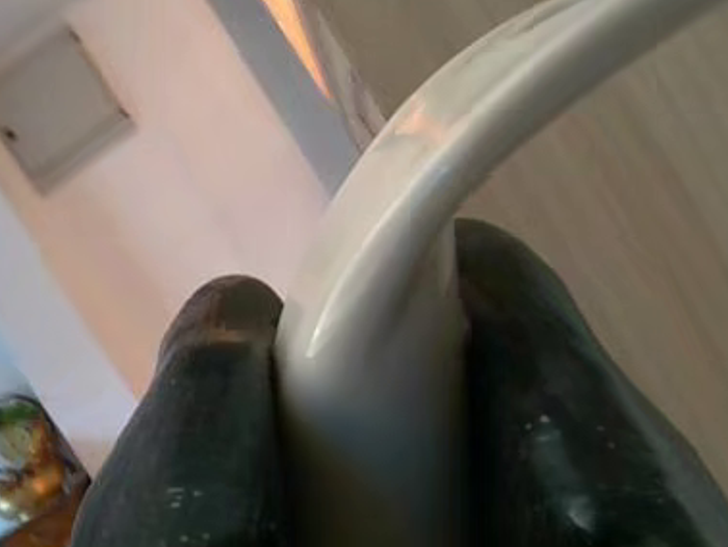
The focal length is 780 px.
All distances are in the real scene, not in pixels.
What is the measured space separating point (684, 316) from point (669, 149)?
15.8 centimetres

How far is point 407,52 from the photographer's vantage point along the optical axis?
2.441ft

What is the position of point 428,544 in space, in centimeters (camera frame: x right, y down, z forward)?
(0.6, 2.6, 7.3)

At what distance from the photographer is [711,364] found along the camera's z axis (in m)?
0.777

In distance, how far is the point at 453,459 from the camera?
0.235 feet

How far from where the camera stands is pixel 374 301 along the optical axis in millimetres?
64

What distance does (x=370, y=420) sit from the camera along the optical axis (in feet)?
0.221

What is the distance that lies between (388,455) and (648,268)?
746 mm

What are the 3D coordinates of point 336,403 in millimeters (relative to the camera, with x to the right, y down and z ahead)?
(-2, 11, 67)

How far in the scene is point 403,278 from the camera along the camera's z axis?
0.213ft

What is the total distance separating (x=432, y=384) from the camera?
68 millimetres

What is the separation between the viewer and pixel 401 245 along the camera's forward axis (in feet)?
0.212

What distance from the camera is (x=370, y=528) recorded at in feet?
0.234

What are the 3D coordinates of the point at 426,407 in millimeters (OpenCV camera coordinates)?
(5, 12, 69)

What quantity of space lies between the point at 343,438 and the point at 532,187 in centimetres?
71.3
